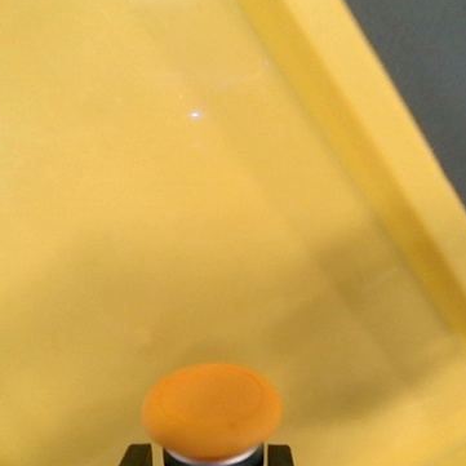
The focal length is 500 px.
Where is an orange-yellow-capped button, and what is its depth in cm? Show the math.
Pixel: (208, 412)
Edges: (142, 413), (280, 413)
Apparent size = 280 - 142 = 138 px
True size ≈ 3.9 cm
Distance from the camera = focal length · true size / apparent size = 500 · 3.9 / 138 = 14.1 cm
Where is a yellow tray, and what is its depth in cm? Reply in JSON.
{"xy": [85, 195], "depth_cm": 19.2}
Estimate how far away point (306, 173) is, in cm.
19.3
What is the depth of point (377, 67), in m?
0.16
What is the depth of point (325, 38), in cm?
16.0
